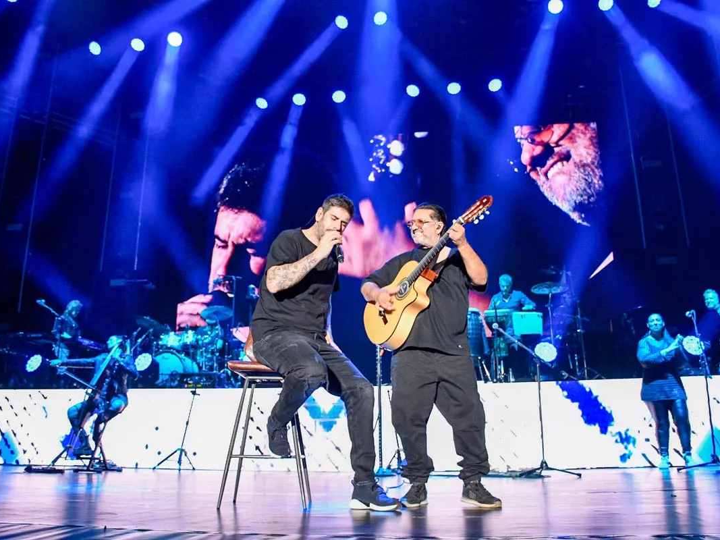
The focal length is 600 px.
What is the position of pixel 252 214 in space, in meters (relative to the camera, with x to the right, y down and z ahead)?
(-1.86, -0.96, 10.34)

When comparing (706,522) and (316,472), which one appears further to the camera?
(316,472)

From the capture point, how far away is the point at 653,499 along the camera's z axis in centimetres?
298

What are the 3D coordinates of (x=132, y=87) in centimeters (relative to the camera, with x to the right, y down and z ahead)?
(-362, -290, 958)

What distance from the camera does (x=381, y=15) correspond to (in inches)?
329

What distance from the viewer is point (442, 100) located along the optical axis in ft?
31.6

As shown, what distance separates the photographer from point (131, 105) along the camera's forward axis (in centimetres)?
994

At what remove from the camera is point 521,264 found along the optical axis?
30.9 ft

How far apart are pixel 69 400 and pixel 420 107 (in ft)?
21.8

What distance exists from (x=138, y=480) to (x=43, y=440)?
245 centimetres

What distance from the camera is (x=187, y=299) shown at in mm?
10292

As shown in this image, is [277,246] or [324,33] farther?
[324,33]

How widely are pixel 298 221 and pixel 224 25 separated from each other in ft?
10.5

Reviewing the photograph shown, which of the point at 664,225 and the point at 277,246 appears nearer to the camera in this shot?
the point at 277,246

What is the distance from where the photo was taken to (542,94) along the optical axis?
934 centimetres

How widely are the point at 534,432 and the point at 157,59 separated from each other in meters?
7.50

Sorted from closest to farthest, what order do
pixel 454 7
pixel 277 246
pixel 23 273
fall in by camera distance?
pixel 277 246, pixel 454 7, pixel 23 273

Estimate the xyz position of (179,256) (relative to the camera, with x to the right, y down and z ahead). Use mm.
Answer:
(-3121, -238, 10389)

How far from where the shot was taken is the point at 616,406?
5757 millimetres

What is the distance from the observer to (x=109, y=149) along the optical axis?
10.3 m

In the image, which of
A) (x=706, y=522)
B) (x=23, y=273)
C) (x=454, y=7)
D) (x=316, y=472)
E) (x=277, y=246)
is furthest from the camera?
(x=23, y=273)

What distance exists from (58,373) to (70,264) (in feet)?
6.95

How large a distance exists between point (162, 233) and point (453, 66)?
5.58 meters
